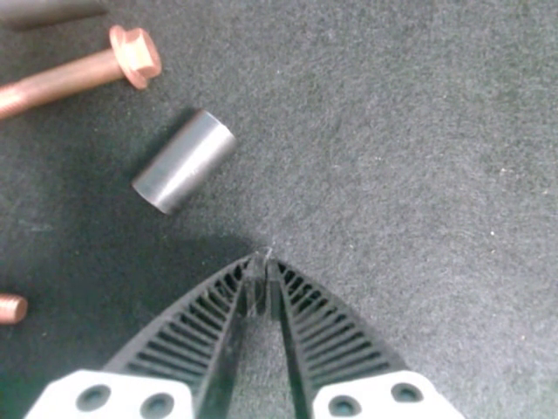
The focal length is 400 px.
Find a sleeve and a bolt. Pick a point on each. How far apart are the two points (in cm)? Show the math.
Sleeve: pixel (185, 161), depth ≈ 12.7 cm
Bolt: pixel (79, 73), depth ≈ 13.6 cm
Gap across the image ≈ 4.8 cm
Depth gap = 13.6 − 12.7 = 0.9 cm
Distance = √(gap across the image² + depth gap²) = √(4.8² + 0.9²) = 4.9 cm
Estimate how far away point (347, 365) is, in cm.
8.3
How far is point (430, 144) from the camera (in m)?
0.14
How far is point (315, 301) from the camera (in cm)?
10.3
